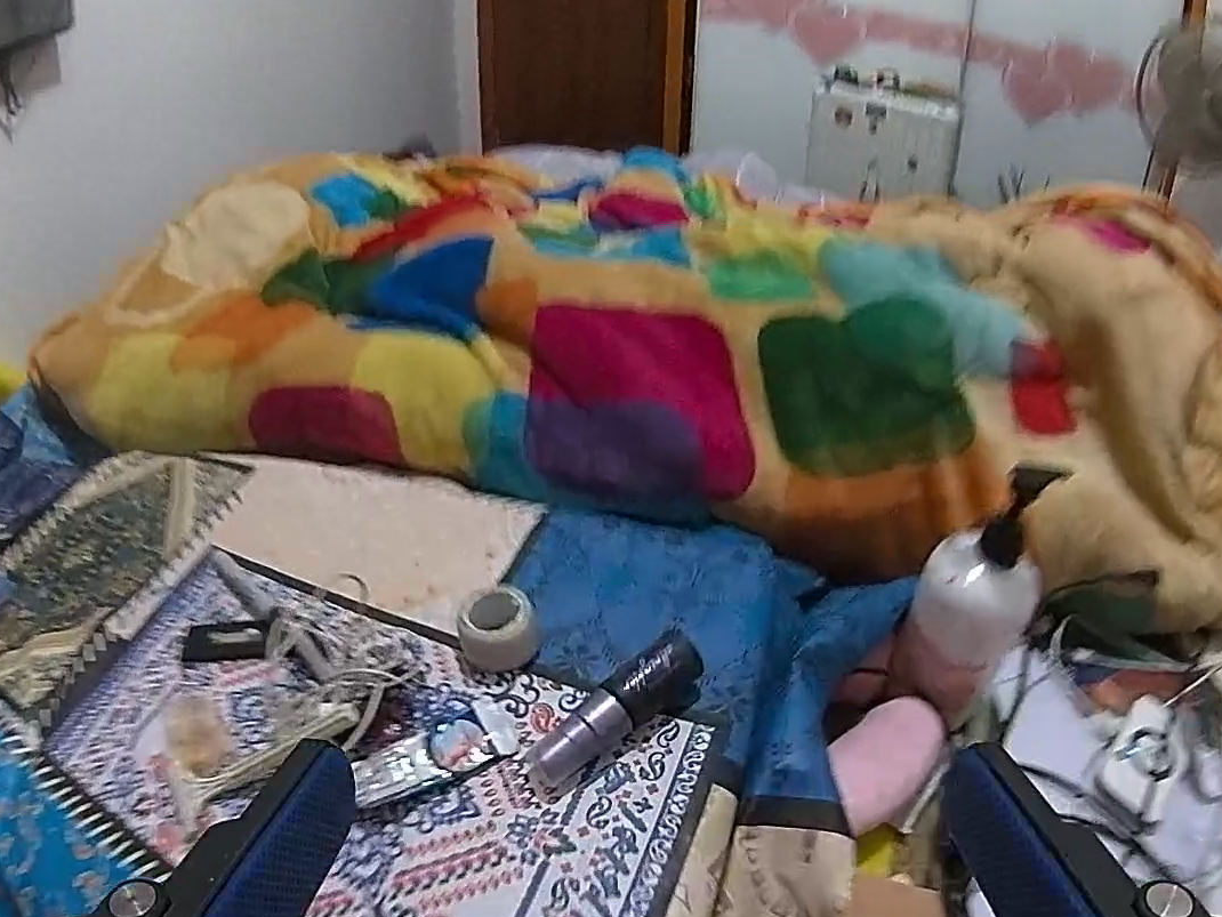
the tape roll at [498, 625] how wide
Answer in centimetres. Approximately 3.8 cm.
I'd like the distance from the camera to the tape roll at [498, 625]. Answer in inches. Somewhere near 13.3 in.
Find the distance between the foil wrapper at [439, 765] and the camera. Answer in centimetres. Roughly 28.8 cm.
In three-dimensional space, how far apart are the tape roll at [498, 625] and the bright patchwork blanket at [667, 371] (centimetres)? Just about 21.0 cm.
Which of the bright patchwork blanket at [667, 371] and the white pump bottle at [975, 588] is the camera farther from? The more distant is the bright patchwork blanket.
